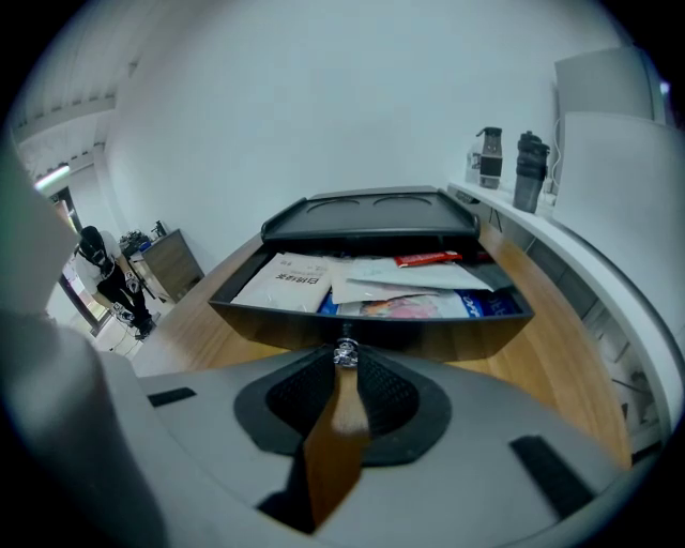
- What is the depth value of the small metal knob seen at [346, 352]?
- 10.2cm.
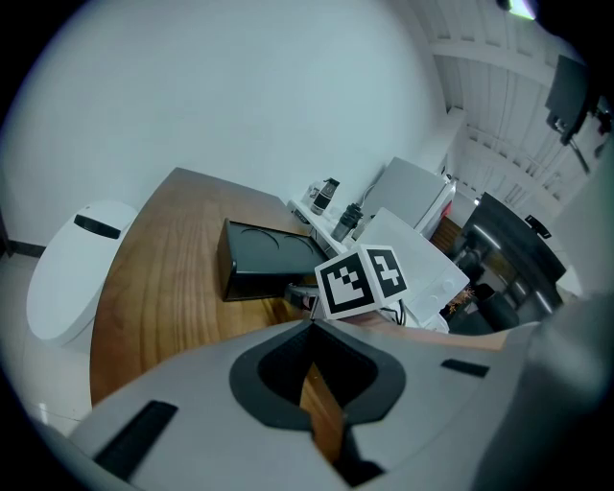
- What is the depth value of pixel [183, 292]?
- 18.2cm.
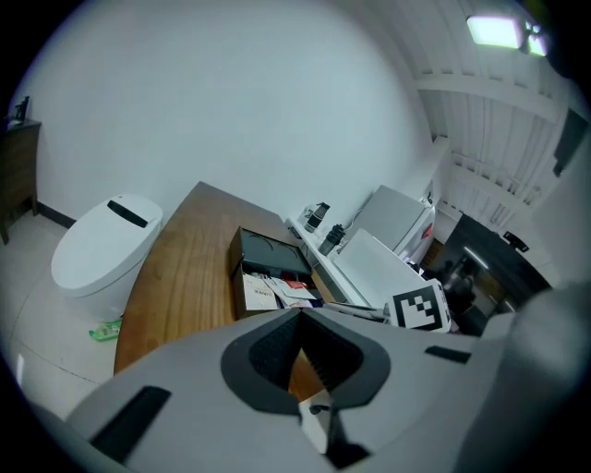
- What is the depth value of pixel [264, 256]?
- 37.2cm.
